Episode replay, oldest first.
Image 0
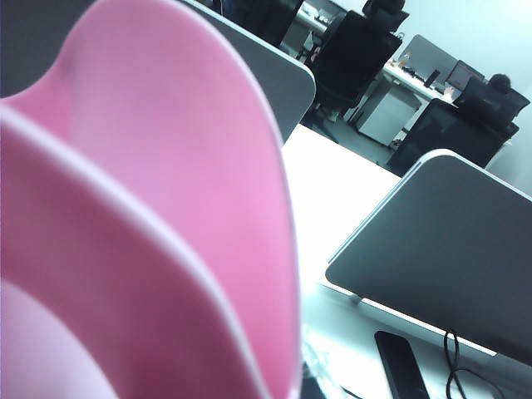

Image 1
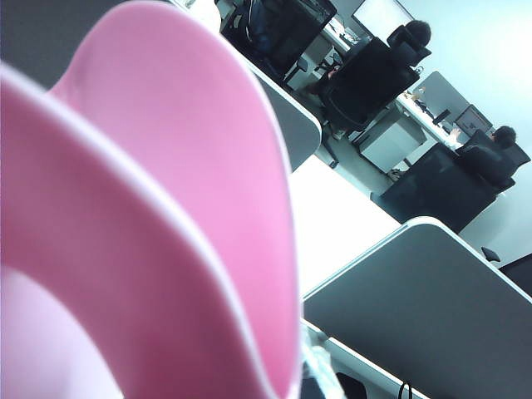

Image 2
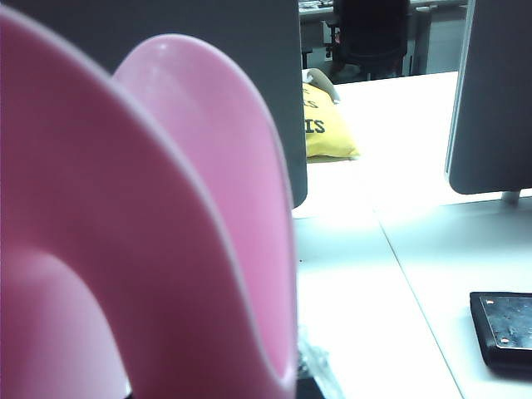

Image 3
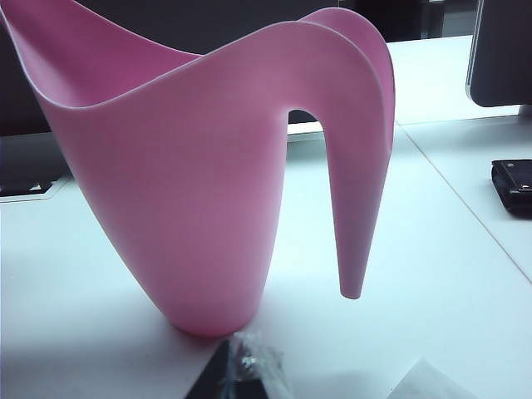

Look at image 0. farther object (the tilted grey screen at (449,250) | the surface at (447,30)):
the surface at (447,30)
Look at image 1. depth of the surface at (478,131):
193.2 cm
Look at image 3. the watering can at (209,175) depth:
18.5 cm
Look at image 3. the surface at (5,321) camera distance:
31.4 cm
